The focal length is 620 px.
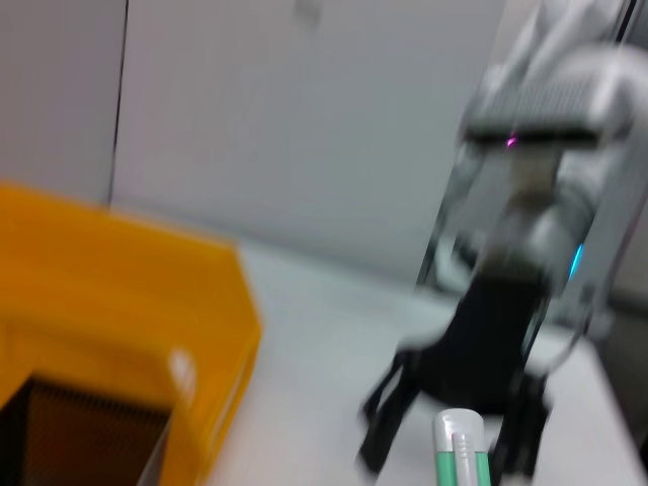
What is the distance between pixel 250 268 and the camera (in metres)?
0.689

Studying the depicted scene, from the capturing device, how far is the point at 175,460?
355 millimetres

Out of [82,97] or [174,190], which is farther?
[174,190]

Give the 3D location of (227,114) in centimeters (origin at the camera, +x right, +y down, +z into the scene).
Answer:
(-10.6, -15.3, 72.3)

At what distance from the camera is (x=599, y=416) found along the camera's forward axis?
22.97 inches

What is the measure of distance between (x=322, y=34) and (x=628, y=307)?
7.803ft

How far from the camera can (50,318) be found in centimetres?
33.0

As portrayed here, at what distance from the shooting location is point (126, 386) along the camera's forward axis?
344 millimetres

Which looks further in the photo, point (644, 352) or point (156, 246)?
point (644, 352)

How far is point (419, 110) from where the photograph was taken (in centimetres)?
70.1

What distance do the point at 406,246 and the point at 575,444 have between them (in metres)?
0.307

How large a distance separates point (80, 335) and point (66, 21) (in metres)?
0.379

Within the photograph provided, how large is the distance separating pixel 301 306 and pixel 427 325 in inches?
5.47

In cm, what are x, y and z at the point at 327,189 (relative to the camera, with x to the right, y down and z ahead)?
(1.2, -6.8, 74.7)

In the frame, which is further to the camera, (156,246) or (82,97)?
(82,97)

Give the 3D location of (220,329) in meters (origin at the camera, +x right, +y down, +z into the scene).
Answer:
(-0.073, 0.063, 0.464)

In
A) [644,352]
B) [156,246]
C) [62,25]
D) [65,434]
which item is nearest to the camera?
[65,434]

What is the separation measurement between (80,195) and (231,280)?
1.093 ft

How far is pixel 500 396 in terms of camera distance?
349mm

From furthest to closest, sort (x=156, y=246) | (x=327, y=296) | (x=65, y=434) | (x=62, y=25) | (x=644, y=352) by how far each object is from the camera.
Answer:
(x=644, y=352) > (x=327, y=296) > (x=62, y=25) > (x=156, y=246) > (x=65, y=434)

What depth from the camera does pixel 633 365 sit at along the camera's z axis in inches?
85.58

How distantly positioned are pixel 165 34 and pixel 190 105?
0.081 meters

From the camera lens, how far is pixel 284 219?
2.516 ft
